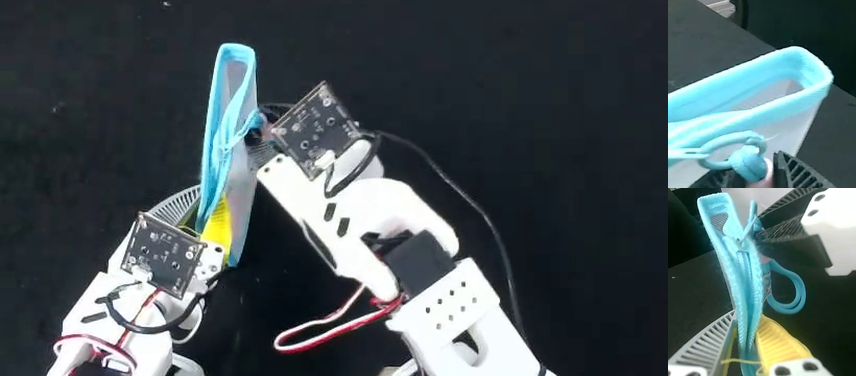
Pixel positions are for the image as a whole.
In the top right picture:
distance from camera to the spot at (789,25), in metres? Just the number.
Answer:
0.671
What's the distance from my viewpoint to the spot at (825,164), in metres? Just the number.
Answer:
0.348
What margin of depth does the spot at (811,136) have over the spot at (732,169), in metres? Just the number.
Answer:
0.254
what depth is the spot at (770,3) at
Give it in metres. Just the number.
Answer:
0.668
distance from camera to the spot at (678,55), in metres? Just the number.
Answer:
0.443
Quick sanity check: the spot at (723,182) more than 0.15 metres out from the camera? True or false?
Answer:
false
